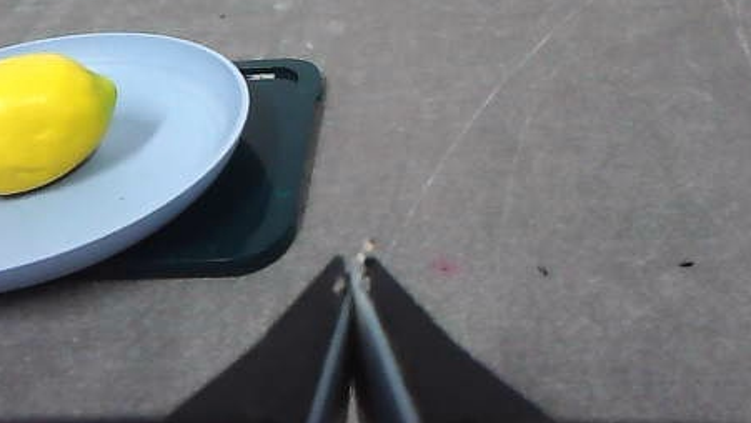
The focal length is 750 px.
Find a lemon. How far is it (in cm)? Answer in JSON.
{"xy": [19, 122], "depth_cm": 31.1}
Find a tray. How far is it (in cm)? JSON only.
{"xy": [248, 192], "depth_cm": 33.3}
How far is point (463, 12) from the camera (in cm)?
47.4
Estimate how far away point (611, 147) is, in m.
0.344
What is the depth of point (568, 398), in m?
0.239
